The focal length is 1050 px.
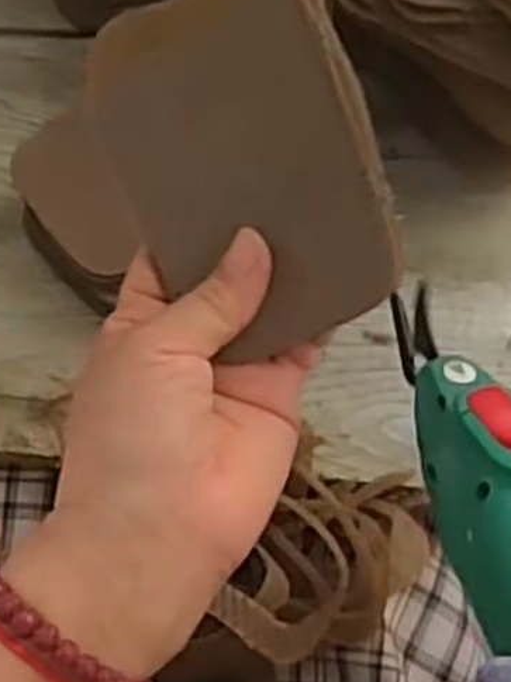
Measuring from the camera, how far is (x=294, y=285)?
0.354 meters

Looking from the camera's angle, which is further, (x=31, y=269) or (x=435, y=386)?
(x=31, y=269)

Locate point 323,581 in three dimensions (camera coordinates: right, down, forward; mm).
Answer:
(28, 100, 434)

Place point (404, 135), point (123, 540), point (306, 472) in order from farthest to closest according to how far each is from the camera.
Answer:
1. point (404, 135)
2. point (306, 472)
3. point (123, 540)

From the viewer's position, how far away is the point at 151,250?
375 mm

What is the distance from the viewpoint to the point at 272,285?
35.5 cm

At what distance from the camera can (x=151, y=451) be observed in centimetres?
30.9

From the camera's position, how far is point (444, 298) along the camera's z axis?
1.630 ft

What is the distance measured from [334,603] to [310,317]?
0.456 ft

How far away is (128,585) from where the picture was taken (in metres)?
0.304

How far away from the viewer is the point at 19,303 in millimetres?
476

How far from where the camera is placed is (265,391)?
14.19 inches

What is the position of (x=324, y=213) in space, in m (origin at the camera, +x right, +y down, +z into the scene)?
(0.022, -0.040, 0.347)

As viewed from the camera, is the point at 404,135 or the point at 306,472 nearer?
the point at 306,472

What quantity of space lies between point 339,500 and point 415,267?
0.122 metres

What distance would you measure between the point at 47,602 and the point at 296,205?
0.150 metres

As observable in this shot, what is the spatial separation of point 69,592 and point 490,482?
5.04 inches

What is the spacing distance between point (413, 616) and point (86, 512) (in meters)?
0.207

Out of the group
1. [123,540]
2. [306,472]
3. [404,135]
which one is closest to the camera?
[123,540]

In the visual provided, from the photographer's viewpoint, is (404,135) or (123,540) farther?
(404,135)

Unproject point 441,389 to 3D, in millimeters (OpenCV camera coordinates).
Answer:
(57, 16, 330)

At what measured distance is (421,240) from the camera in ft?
1.664

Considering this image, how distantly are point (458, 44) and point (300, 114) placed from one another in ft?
0.416
